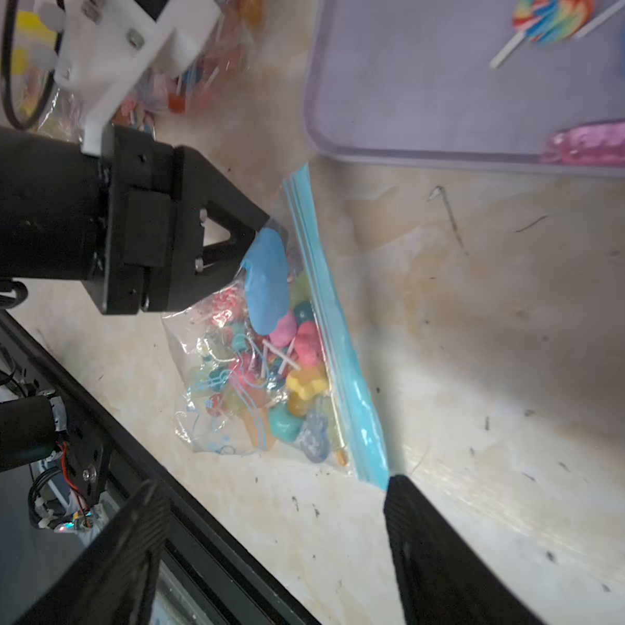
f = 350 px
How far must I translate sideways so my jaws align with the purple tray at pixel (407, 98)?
right: 2.7 inches

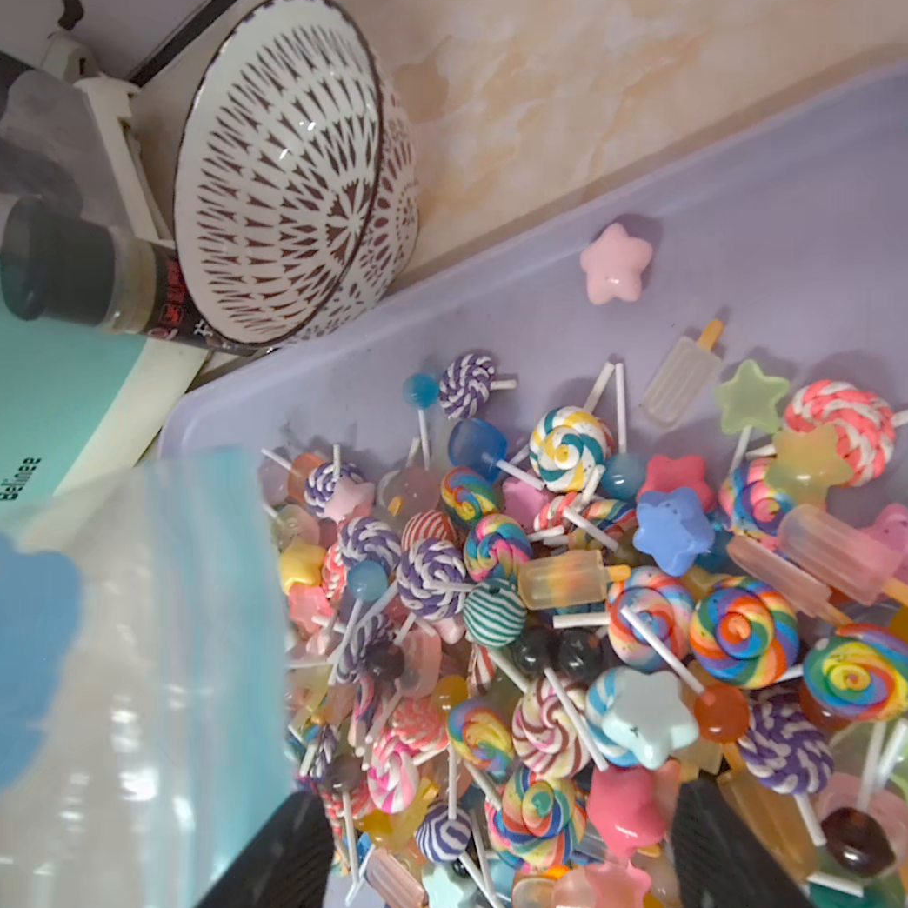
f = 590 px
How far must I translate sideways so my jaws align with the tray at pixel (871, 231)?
right: 4.1 inches

